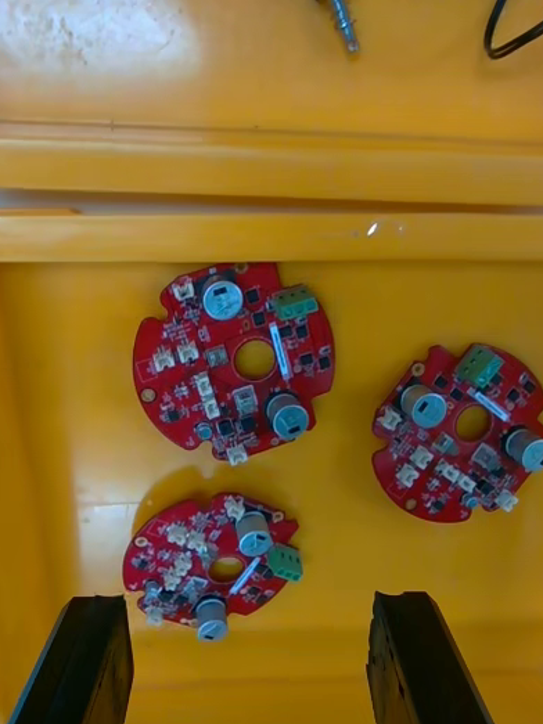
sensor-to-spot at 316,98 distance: 21.4 cm
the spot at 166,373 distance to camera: 23.6 cm
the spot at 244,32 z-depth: 20.3 cm
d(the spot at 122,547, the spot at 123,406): 8.4 cm
